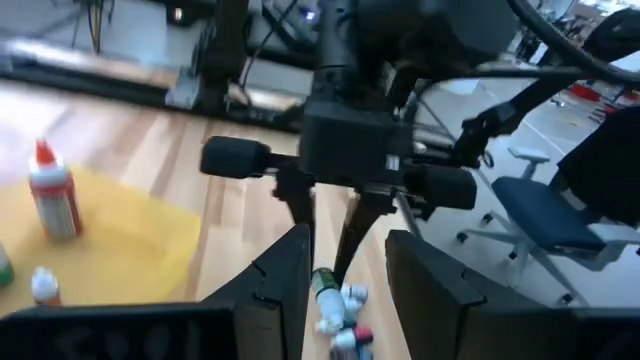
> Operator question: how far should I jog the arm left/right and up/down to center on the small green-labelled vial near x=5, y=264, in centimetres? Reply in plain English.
To center the small green-labelled vial near x=5, y=264 on the tool axis, the gripper moves 31 centimeters to the left and 12 centimeters down.
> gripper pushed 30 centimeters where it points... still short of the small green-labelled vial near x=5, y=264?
no
